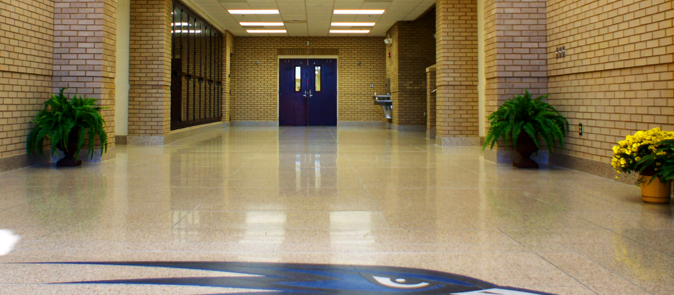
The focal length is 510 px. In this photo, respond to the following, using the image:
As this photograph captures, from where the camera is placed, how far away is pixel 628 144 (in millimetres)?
3979

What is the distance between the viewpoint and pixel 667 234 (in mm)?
2962

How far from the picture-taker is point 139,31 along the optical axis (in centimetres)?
920

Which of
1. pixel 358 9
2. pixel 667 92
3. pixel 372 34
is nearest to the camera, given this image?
pixel 667 92

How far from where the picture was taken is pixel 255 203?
367 cm

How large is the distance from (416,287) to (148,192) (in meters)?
2.79

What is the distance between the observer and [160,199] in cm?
378

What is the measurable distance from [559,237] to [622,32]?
9.44ft

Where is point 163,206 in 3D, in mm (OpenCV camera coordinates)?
(-1238, 416, 3532)

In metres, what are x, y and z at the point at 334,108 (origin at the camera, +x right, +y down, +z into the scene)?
(-0.13, -1.45, 18.63)

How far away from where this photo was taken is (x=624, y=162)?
13.0ft

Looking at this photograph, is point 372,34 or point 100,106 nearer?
point 100,106

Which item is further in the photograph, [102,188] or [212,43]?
[212,43]

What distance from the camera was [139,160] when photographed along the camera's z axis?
6557 millimetres

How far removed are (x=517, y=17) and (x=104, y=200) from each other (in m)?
5.25

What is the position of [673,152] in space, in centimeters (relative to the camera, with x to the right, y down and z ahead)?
(228, 3, 363)

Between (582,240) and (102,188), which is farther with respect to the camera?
(102,188)

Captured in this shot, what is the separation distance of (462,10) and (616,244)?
24.7 feet

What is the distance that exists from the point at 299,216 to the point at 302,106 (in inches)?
613

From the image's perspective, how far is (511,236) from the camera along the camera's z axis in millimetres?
2862

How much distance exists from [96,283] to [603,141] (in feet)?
16.3

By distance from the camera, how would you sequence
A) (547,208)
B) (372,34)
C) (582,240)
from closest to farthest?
(582,240) < (547,208) < (372,34)

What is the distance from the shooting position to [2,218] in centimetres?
305
